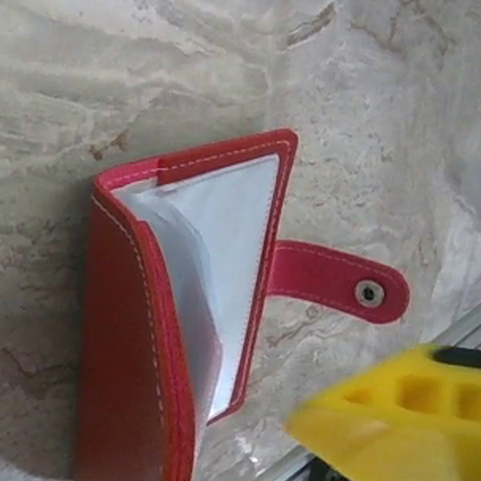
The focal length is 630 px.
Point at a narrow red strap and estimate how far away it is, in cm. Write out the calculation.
Pixel: (362, 288)
Edges: (274, 264), (408, 301)
Apparent size = sqrt((408 - 274)**2 + (301 - 264)**2) = 139 px
Actual size ~ 4.4 cm
Distance from the camera = focal length * actual size / apparent size = 630 * 4.4 / 139 = 19.9 cm
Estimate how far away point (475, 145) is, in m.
0.329
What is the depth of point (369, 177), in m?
0.251
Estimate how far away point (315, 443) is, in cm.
15.9
